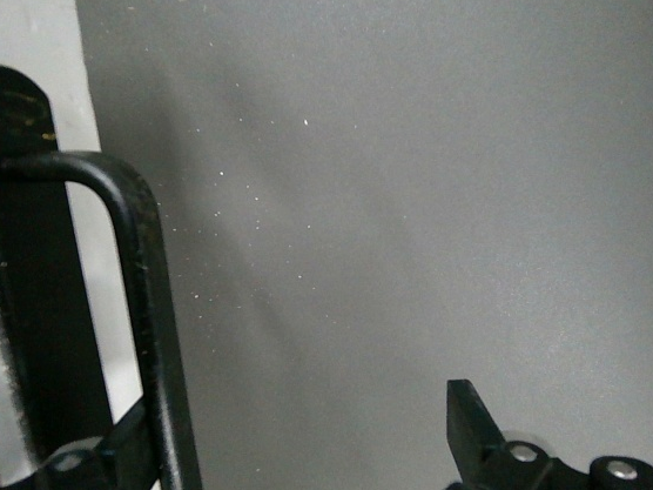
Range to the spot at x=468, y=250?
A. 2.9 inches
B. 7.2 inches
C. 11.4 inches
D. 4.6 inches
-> C
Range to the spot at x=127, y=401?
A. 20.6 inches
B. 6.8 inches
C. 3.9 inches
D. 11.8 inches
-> B
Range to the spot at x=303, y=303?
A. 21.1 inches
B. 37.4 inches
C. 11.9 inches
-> C
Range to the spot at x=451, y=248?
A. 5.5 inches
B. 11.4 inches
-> B
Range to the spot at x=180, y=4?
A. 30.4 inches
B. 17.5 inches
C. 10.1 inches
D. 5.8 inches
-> C
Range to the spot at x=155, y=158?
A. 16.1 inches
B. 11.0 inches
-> B
